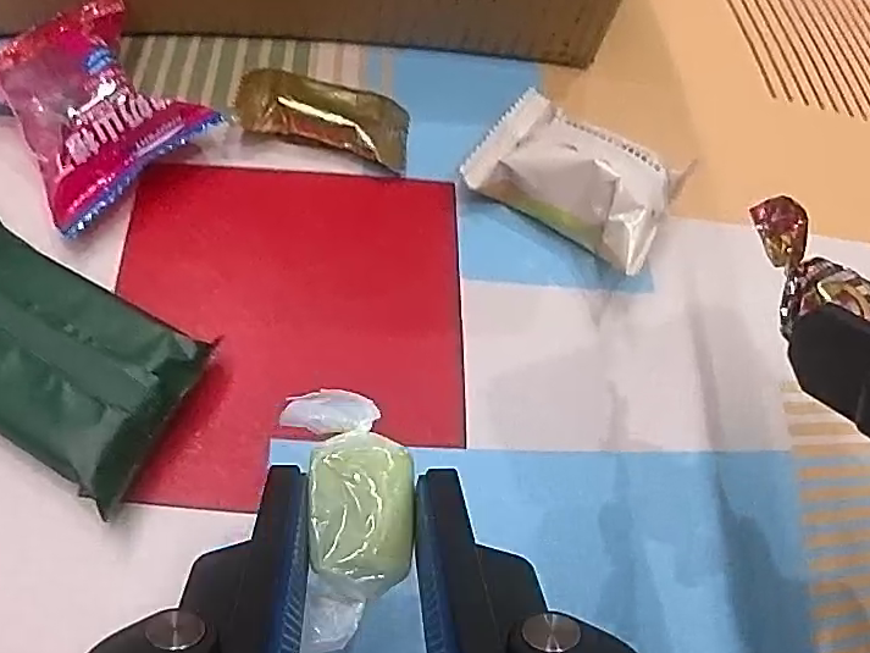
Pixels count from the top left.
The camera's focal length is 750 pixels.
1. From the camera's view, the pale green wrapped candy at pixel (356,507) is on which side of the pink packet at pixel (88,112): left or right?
right
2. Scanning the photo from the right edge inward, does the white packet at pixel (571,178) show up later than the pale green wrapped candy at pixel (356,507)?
no
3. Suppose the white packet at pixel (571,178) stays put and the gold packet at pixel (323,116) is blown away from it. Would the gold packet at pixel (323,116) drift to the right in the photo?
no
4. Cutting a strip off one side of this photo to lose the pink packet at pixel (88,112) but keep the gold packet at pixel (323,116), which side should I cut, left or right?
left
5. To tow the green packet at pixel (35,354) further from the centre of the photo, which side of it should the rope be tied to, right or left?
left
